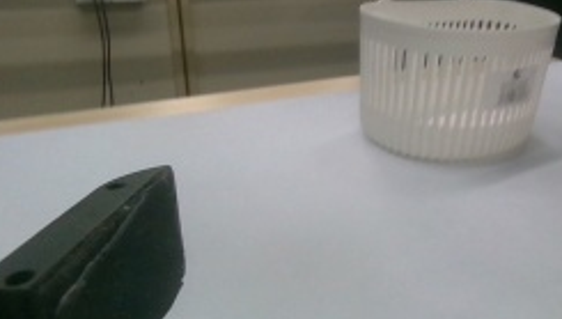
Compare the depth of the surface at (136, 127) and the surface at (262, 74); which is closer to the camera? -> The surface at (136, 127)
Between the surface at (79, 258) and the surface at (258, 35), which is further from where the shot was taken? -> The surface at (258, 35)
How far is the surface at (489, 44) from where the picture was taken (mm)? -> 308 mm
What's the range from the camera to the surface at (308, 205) (mm)? -> 310 mm
Find the distance between the surface at (258, 35) and the surface at (308, 205). Report lengths in mm. -> 1340 mm
Could you estimate how far the surface at (209, 299) is from the camera (mm)? -> 241 mm
